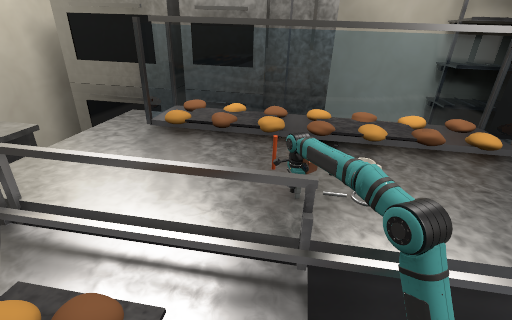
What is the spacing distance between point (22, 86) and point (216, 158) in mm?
2961

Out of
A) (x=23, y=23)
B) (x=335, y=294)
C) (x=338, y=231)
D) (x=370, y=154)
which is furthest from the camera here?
(x=23, y=23)

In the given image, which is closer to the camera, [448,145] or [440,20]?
[448,145]

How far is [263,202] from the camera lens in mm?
1148

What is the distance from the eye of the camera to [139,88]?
9.927ft

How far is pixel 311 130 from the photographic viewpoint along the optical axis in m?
1.728

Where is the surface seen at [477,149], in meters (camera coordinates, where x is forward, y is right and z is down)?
(1.638, 1.307, -0.062)

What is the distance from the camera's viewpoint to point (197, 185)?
4.118 feet

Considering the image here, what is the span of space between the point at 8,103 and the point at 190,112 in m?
2.316

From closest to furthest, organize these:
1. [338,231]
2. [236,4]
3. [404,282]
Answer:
[404,282]
[338,231]
[236,4]

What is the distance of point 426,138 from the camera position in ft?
5.304

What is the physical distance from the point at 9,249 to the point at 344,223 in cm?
118.3

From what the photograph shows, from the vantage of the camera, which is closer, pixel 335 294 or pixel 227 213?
pixel 227 213

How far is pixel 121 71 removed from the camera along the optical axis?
2979mm

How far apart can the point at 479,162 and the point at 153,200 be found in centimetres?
176.8

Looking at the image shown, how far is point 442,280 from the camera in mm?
631

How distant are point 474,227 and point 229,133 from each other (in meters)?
1.389

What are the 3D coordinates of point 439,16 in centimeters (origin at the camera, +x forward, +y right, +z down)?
(340.7, 225.2, -176.1)

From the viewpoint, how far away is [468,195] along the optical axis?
1253 mm

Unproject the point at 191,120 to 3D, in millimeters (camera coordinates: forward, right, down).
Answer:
(1842, -428, -262)

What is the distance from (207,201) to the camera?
114.1 cm

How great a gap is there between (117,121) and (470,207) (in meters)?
2.180
